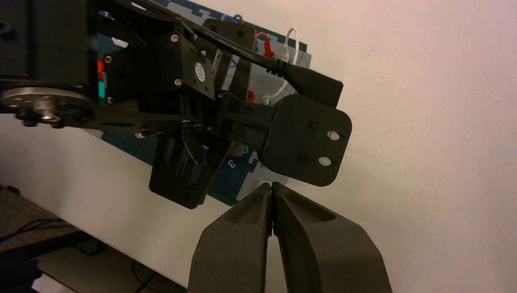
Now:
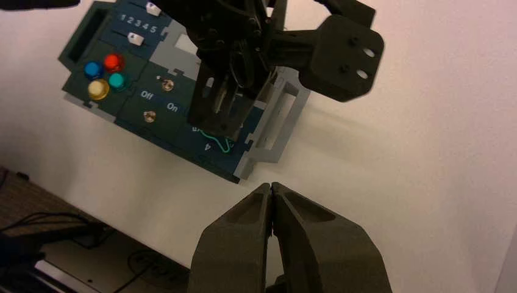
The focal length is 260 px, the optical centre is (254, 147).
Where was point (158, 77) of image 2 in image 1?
hidden
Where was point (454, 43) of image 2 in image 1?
[496, 32]
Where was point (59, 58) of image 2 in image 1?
hidden
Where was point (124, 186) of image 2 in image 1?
[120, 202]
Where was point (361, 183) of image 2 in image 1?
[380, 199]
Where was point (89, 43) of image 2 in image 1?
hidden
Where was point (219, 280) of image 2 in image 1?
on the gripper
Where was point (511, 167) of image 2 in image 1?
out of view
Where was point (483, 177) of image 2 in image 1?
out of view
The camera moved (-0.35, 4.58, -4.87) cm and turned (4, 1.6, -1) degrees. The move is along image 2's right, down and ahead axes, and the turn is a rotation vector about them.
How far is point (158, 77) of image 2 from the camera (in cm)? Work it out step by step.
In image 1: hidden, so can't triangulate
Depth by eye ≈ 39.1 cm
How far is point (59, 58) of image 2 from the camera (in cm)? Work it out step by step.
In image 1: hidden, so can't triangulate
Depth by eye ≈ 42.2 cm
